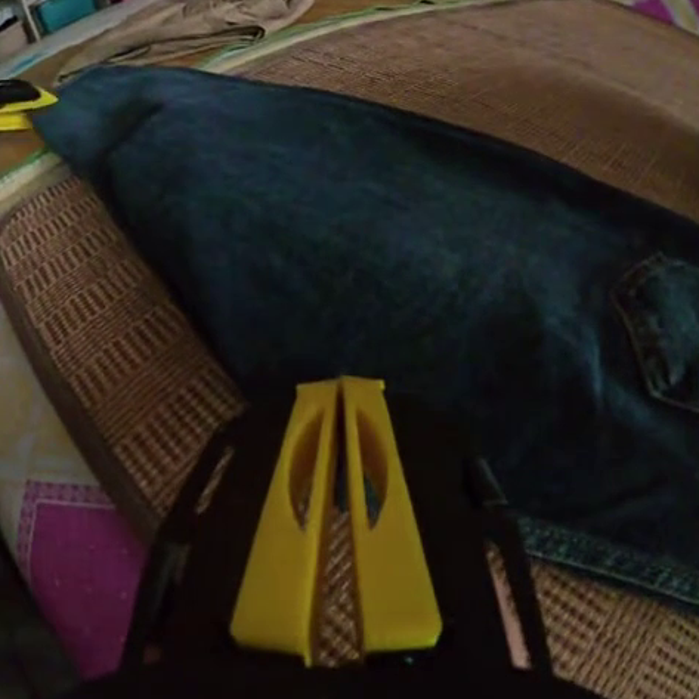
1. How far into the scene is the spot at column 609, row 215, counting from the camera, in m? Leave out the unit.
0.346
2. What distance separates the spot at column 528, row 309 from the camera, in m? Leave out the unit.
0.285
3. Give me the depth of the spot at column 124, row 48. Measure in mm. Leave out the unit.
665
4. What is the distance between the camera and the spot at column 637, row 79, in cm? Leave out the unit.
61.0
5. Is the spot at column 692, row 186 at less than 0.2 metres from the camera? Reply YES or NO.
NO
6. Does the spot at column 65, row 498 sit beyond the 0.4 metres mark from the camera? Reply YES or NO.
NO
